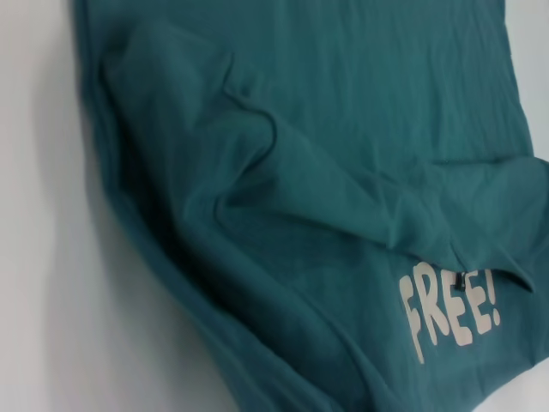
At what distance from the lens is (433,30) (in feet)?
1.449
